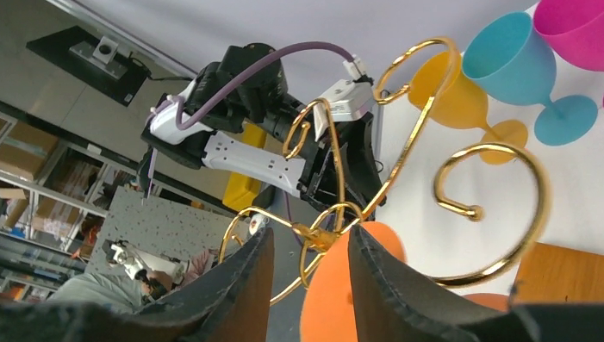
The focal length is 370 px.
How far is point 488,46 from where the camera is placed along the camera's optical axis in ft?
1.434

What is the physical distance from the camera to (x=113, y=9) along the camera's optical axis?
845 millimetres

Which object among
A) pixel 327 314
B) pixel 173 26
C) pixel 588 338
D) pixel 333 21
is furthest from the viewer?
pixel 173 26

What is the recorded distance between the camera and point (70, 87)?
99.22 inches

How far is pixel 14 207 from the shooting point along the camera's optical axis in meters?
2.617

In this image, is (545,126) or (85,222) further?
(85,222)

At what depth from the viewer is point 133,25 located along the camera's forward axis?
34.36 inches

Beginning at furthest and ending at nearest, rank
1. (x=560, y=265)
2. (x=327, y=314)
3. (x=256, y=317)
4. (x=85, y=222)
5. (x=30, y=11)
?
(x=85, y=222) → (x=30, y=11) → (x=560, y=265) → (x=327, y=314) → (x=256, y=317)

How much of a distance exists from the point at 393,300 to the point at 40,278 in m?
3.748

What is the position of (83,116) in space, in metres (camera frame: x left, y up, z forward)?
(1.461, 0.361, 2.539)

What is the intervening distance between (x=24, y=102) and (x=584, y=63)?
9.443 feet

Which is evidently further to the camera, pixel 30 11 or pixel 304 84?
pixel 30 11

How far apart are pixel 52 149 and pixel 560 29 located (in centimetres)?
283.3

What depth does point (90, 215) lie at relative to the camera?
2.913 m

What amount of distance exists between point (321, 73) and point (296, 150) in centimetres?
50.6

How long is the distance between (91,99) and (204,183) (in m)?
0.960

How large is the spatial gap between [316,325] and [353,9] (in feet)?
2.241

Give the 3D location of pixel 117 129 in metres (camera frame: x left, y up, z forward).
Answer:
(1.274, 0.284, 2.624)

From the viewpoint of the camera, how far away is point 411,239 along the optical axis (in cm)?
60.2

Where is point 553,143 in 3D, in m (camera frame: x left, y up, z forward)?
(-0.331, 0.036, 0.475)

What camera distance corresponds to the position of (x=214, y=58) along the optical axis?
2.997 ft

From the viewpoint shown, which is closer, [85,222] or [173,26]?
[173,26]

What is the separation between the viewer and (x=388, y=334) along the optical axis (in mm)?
68
